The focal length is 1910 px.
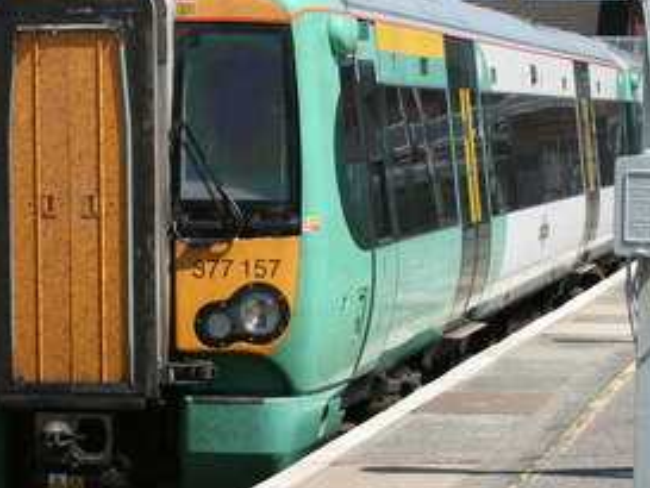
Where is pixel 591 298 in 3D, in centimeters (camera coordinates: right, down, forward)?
(281, 58, 2010)

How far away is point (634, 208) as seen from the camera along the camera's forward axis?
29.0 feet

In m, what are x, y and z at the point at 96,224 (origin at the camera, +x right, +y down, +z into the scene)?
(-1.13, -0.09, 9.44)

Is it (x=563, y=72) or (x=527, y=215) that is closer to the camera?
(x=527, y=215)

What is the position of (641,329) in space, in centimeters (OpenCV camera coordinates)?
(150, 41, 902)

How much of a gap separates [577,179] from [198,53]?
35.1 ft

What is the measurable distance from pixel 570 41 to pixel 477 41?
6.61 meters

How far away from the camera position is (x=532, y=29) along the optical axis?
19.0m

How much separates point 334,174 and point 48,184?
1602 mm

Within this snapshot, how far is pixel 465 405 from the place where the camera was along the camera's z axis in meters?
12.7

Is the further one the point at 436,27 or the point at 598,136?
the point at 598,136

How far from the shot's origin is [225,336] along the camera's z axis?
9.65 metres

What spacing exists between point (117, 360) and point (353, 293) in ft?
5.40

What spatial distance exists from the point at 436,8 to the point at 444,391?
2.94 meters

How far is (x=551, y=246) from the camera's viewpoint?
1826cm

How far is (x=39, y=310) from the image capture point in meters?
9.48

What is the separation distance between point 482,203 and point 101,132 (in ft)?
18.6

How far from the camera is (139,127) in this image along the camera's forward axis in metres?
9.36

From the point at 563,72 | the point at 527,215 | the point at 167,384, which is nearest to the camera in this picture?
the point at 167,384

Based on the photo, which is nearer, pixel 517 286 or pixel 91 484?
pixel 91 484

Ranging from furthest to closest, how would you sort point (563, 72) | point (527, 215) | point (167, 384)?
point (563, 72) > point (527, 215) > point (167, 384)

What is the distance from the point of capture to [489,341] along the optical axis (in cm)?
1785

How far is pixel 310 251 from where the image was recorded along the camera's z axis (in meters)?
9.81
